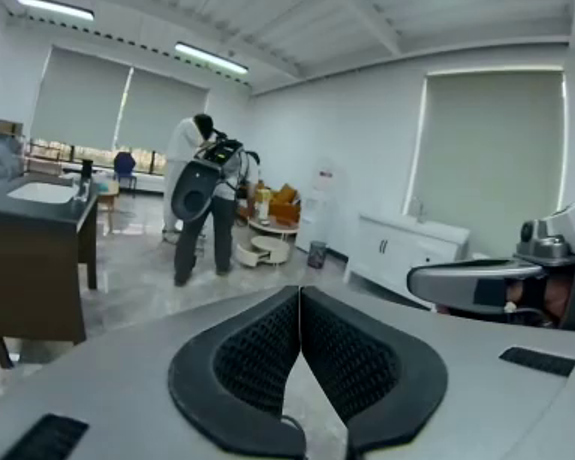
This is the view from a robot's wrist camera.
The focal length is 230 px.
The z-distance from the camera to point x=482, y=290 is 0.14 meters.
The z-distance from the camera to point x=359, y=77 is 2.69 meters.
The z-distance from the camera to point x=155, y=102 is 3.83 meters.
The z-distance from the camera to point x=461, y=24 is 1.34 meters.
The z-distance from the camera to point x=397, y=212 is 2.53 meters.
The z-distance from the camera to point x=99, y=54 is 2.71 meters.
In camera coordinates, point x=326, y=172 has a depth of 2.96 meters.
